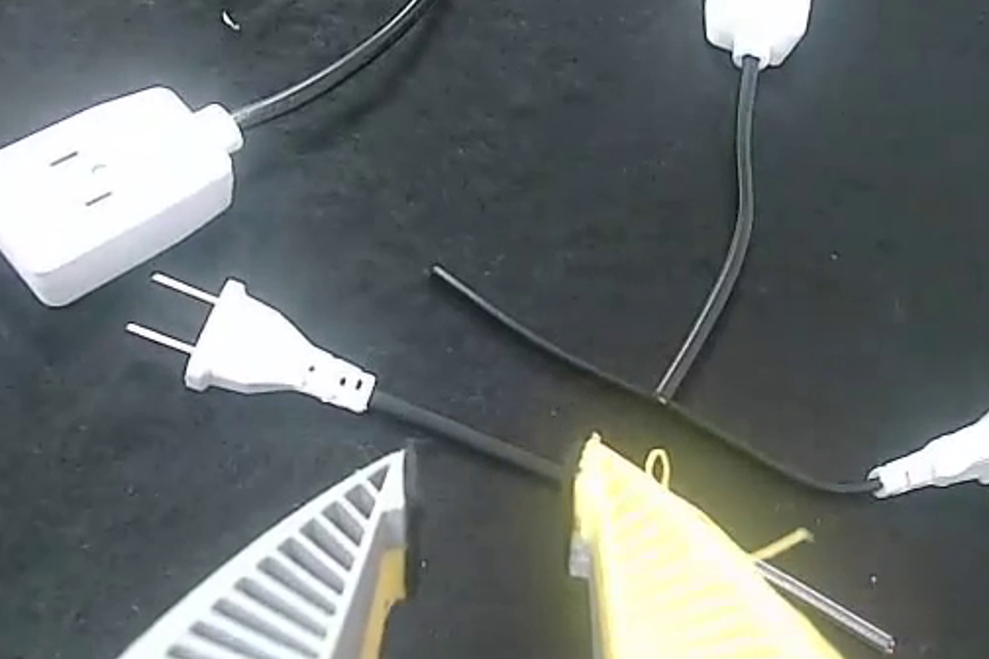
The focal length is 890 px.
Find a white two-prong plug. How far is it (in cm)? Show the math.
Location: (246, 350)
Opposite edges: (228, 388), (279, 313)
Apparent size = √((279 - 228)² + (388 - 313)²) = 91 px
Physical size ≈ 2.0 cm
Distance = focal length · physical size / apparent size = 890 · 2.0 / 91 = 19.6 cm
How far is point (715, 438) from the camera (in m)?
0.228
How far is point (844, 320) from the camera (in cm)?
25.7
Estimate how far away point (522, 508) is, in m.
0.205
